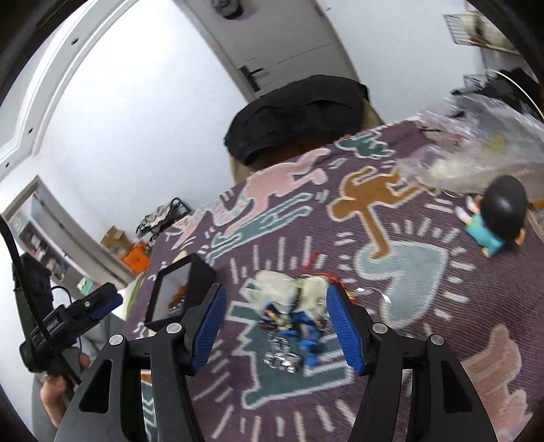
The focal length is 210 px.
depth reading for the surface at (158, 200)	1.876 meters
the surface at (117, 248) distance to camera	2.079 meters
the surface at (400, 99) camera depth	0.889 meters
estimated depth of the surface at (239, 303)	0.286 meters
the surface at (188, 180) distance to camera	1.782 meters
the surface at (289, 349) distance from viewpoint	0.204 meters
